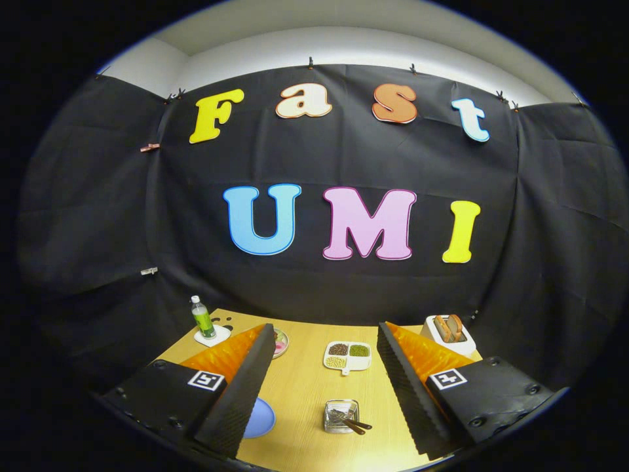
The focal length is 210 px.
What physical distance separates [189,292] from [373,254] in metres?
1.023

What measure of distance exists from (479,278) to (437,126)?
0.800 m

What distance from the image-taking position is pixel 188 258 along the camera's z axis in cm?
97.8

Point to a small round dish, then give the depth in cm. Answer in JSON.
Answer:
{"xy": [280, 342], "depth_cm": 74.2}

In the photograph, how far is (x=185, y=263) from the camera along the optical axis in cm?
99.4

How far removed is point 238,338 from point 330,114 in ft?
2.892

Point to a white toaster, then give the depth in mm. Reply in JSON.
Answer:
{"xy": [459, 347], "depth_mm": 392}

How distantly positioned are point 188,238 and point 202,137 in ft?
1.865

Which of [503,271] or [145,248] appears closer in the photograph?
[503,271]

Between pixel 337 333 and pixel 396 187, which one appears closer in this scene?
pixel 396 187

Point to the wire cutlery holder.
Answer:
(341,415)

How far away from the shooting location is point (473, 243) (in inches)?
29.13

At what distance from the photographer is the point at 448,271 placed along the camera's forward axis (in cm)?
78.3

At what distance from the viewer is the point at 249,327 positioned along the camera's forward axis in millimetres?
863

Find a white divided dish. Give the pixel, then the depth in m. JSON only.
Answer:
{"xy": [348, 356], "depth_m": 0.646}

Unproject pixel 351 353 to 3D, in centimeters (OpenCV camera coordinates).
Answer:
(12.8, 48.7, 66.4)

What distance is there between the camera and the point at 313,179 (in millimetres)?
794

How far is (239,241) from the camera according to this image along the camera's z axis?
35.38 inches

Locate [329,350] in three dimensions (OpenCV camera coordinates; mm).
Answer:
(48, 484, 689)

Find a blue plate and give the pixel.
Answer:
(261, 418)

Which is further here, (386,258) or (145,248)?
(145,248)

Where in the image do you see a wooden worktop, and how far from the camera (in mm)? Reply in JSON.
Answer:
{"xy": [304, 393], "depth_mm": 472}

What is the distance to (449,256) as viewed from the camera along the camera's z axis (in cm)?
77.0
